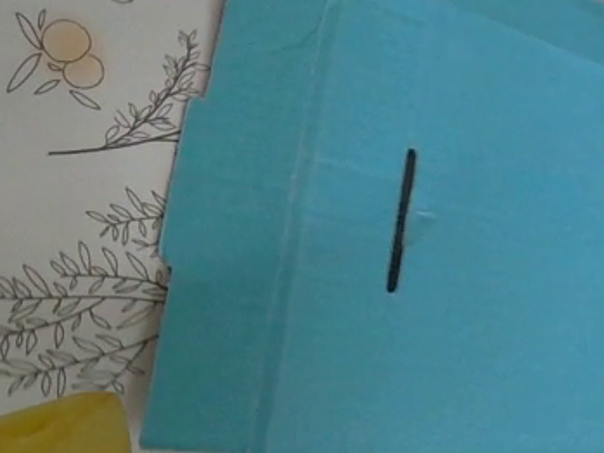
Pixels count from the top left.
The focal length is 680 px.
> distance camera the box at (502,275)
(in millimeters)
208
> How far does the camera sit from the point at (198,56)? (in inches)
6.6
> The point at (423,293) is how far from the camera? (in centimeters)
19.4
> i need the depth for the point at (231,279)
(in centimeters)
17.2
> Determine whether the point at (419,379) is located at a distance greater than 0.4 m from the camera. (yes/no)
no
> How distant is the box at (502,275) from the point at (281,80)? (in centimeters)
9.3
